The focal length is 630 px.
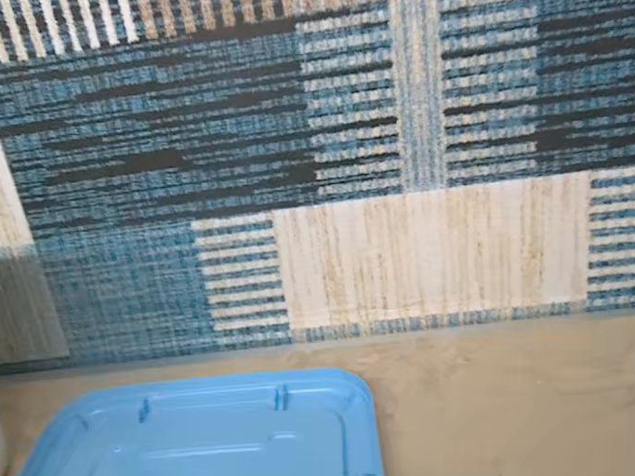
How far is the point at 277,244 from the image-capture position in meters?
0.534

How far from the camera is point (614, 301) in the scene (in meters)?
0.548

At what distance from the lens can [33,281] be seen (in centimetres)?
55.2

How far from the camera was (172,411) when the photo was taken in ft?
1.572

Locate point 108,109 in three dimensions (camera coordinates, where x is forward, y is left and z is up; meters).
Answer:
(0.485, 0.166, 0.095)

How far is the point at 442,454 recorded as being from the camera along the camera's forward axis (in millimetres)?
421

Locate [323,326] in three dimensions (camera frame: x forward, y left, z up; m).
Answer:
(0.566, -0.003, -0.074)

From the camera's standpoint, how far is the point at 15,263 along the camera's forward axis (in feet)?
1.789

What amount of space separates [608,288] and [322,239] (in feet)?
0.799

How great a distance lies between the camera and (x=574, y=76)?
0.469m

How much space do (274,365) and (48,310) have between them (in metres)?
0.219

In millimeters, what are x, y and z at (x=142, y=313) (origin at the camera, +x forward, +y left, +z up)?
(564, 160, -64)

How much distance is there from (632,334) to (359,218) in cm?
22.3

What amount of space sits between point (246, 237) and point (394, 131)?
0.149m

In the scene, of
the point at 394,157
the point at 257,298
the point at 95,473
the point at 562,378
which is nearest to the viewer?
the point at 95,473

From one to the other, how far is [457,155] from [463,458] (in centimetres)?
21.1

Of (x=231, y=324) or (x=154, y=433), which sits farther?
(x=231, y=324)

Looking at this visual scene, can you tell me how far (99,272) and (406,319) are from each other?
0.898 feet

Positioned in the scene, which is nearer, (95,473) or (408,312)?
(95,473)

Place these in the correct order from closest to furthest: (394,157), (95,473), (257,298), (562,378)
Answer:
1. (95,473)
2. (562,378)
3. (394,157)
4. (257,298)

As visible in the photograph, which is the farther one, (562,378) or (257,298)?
(257,298)

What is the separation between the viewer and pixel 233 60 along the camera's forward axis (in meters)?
0.468

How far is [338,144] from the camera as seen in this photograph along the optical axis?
1.628 feet
